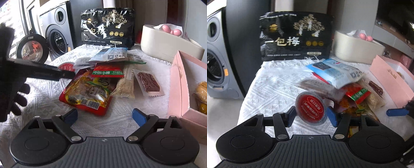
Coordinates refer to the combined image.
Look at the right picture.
width of the red-lidded cup at pixel x=310, y=108? Give it in mm.
It's about 42 mm across.

What distance separates the bare white cloth at pixel x=271, y=93 from the camera? Give it in mm.
About 186 mm from the camera.

